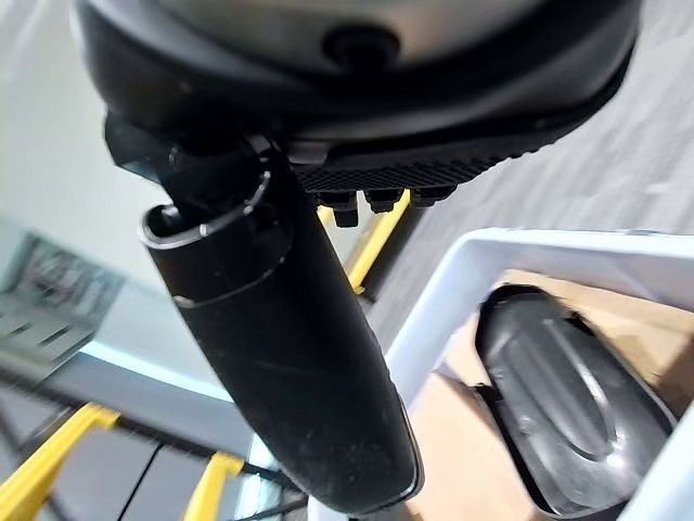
Query: Estimate how far the spot at pixel (x=158, y=150) lies from the spot at pixel (x=372, y=380) in the physical scene. Report lengths in inches. Just the number.
Result: 2.4
Query: How much further from the camera does the spot at pixel (x=688, y=369) appear to be than the spot at pixel (x=445, y=178) (inches)? Just the number.
Result: 8.1
Query: Does the spot at pixel (x=298, y=226) or the spot at pixel (x=646, y=124) sit farther from the camera?
Result: spot at pixel (x=646, y=124)
Query: Estimate the real-world distance between the spot at pixel (x=445, y=178) and the spot at pixel (x=265, y=389). Report lengths in inches. Just the number.
Result: 2.5
Query: At what distance from the camera does the spot at pixel (x=372, y=380) appear (inches)? Just the number.
Result: 2.9
Query: how far away is the spot at pixel (x=265, y=389) from the camera in this shot
Report lengths in inches. Just the number.
Result: 2.6
